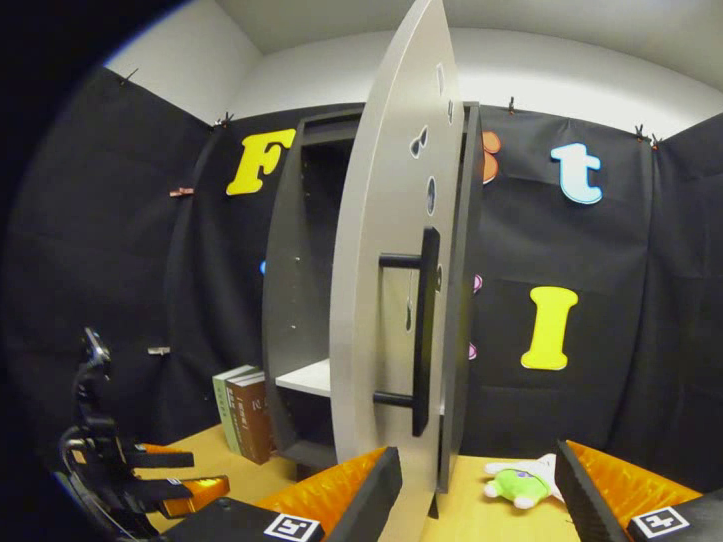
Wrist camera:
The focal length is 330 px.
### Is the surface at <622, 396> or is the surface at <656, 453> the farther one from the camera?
the surface at <622, 396>

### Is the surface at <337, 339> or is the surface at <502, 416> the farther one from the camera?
the surface at <502, 416>

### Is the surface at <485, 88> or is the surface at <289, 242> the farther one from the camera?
the surface at <485, 88>

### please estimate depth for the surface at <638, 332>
726 millimetres

